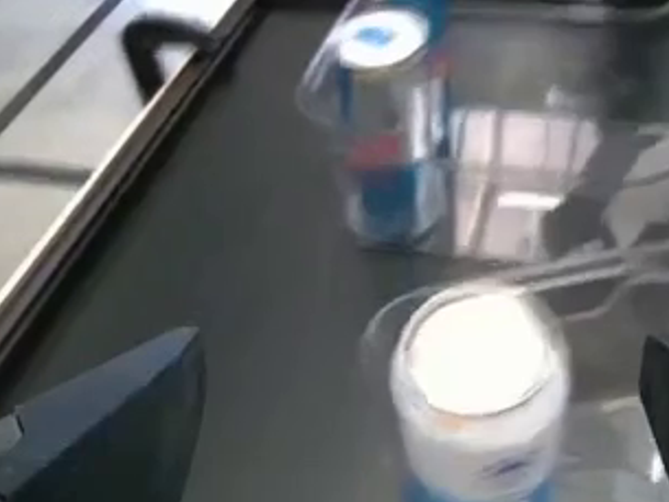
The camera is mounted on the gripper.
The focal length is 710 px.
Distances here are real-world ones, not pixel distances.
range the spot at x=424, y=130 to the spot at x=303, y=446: 7.5in
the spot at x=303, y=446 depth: 15.1in
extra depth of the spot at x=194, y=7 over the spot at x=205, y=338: 82.0in
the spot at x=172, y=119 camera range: 23.3in
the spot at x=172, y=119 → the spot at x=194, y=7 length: 83.0in
